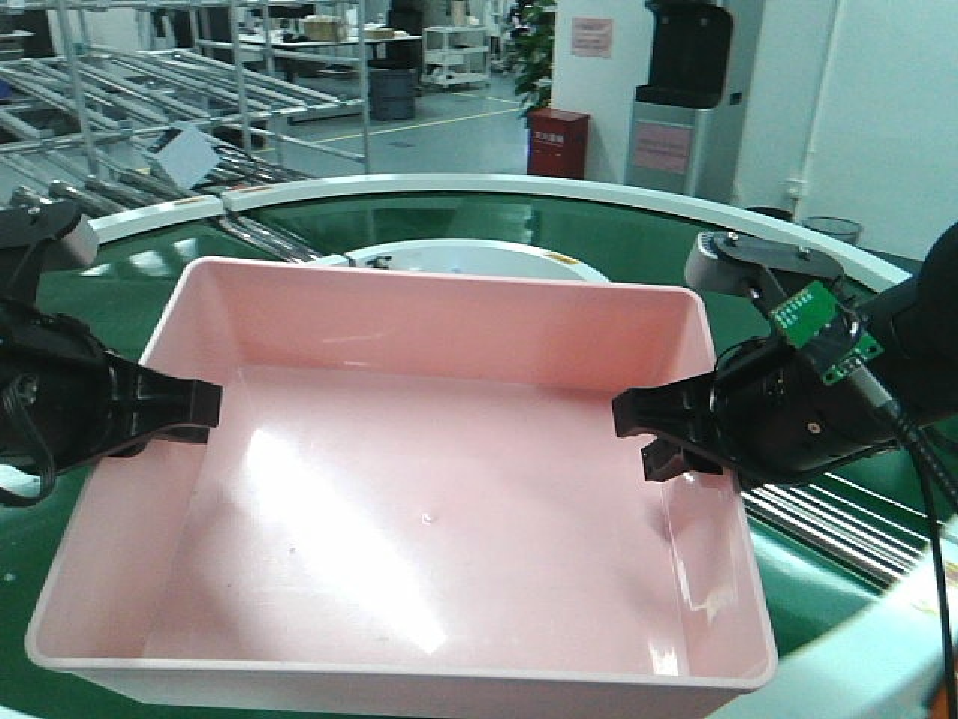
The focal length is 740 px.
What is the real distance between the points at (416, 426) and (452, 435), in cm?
2.6
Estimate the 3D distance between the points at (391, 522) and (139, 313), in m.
0.983
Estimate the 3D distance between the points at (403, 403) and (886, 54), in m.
3.338
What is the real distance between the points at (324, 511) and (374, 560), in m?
0.047
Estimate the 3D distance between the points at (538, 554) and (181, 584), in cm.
21.1
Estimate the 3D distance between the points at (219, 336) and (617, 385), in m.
0.277
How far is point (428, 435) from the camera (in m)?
0.502
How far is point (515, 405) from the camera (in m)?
0.522
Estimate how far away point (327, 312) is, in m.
0.482
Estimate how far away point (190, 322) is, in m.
0.448
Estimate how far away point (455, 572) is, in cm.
43.8
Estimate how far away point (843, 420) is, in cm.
31.5
